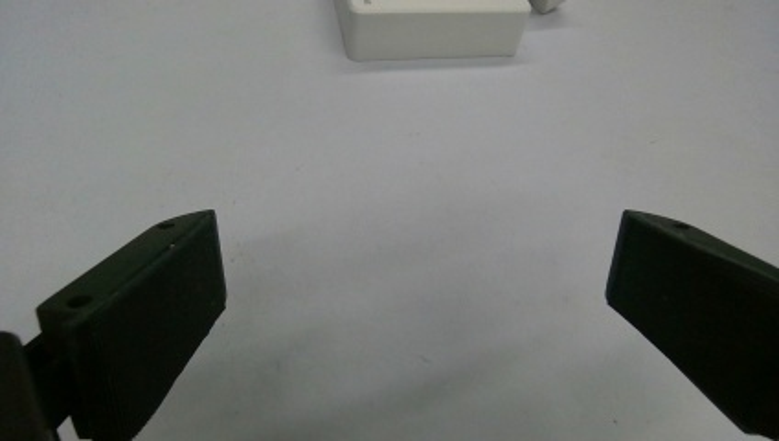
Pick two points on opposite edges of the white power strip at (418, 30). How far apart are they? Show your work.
Real size: about 8.7 cm
Edges: (342, 30), (522, 30)
Apparent size = 522 - 342 = 180 px
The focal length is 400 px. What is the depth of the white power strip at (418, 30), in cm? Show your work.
Distance from the camera = focal length * real size / apparent size = 400 * 8.7 / 180 = 19.3 cm
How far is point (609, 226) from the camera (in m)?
0.15
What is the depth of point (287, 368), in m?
0.11
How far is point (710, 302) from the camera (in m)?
0.07
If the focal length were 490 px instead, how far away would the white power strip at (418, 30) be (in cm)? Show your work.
Distance from the camera = focal length * real size / apparent size = 490 * 8.7 / 180 = 23.7 cm
